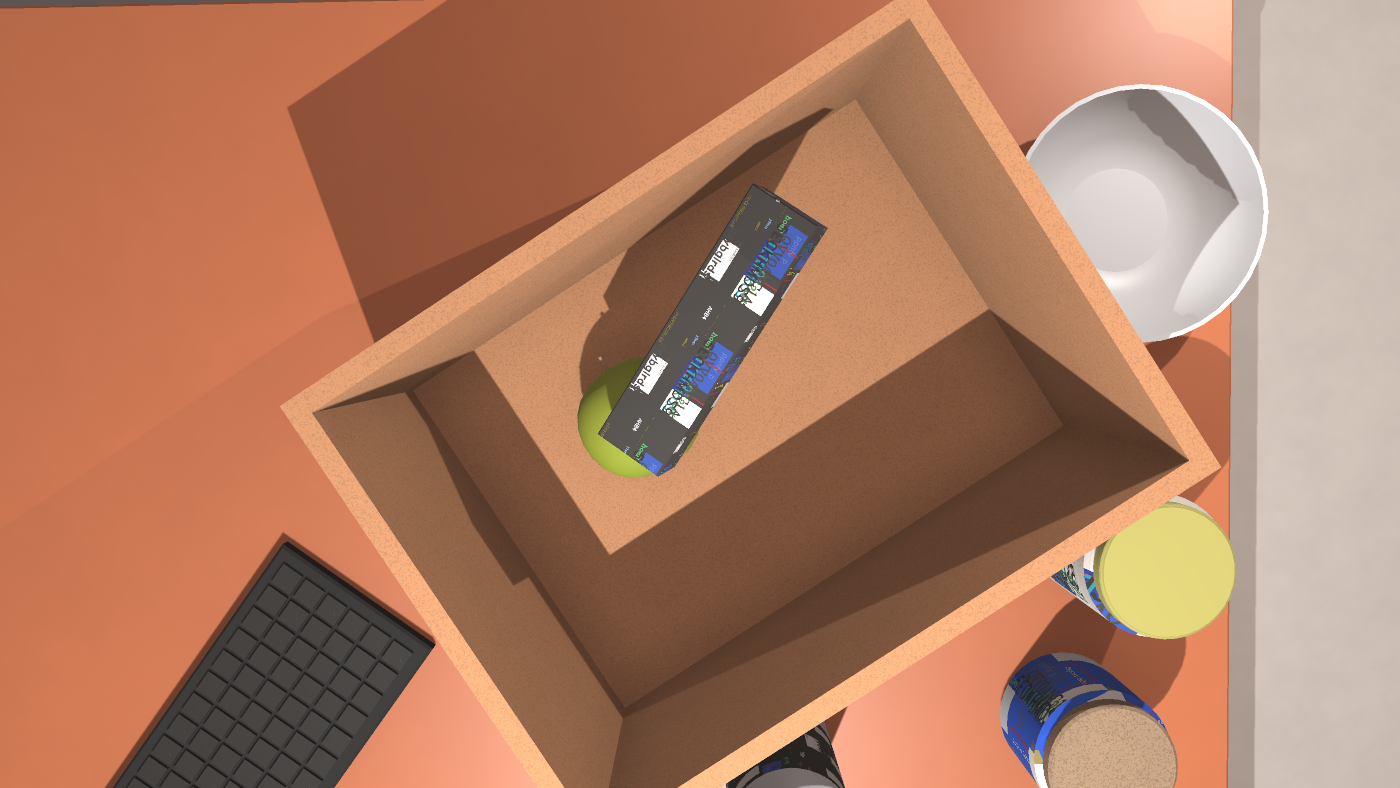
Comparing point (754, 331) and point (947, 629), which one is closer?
point (947, 629)

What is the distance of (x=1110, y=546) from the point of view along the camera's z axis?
70.3 cm

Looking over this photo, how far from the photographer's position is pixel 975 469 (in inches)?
33.11

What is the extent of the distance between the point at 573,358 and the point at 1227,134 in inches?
18.53

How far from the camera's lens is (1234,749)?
70.71 inches

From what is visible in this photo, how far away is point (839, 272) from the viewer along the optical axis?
32.80 inches

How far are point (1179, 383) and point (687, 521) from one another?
36.6cm

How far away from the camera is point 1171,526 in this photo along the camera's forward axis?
702 millimetres

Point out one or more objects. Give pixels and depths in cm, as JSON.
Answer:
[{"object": "box", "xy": [712, 329], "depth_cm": 69.5}]

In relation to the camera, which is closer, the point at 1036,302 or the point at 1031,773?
the point at 1036,302

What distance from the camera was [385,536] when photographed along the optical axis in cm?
62.6

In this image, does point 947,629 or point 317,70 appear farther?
point 317,70

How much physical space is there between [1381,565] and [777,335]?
4.565 feet

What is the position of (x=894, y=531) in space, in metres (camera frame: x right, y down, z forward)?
(0.140, 0.099, 0.844)

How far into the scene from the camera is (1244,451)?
1.77 meters

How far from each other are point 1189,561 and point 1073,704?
0.408 ft

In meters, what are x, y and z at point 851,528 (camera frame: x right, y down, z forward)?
(0.109, 0.097, 0.844)

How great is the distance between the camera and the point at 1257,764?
179.7 cm
